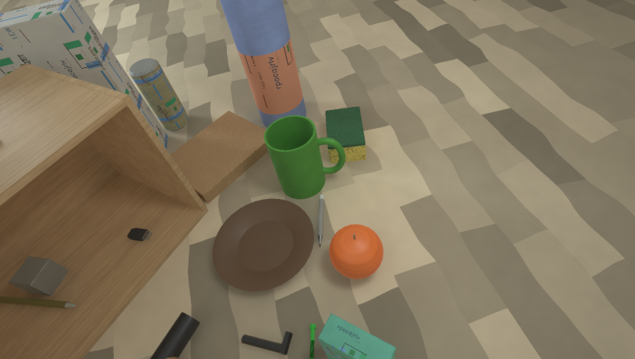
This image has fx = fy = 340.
The camera sees the sponge at (346, 133) at a depth of 54.4 cm.
In the depth comparison of the hex key at (269, 344) and the surface at (534, 176), the closer one is the hex key at (269, 344).
Measured from the camera, the surface at (368, 268) is 39.4 cm away.
Depth-wise, of the cube at (39, 276) and the surface at (62, 145), the nearer is the surface at (62, 145).
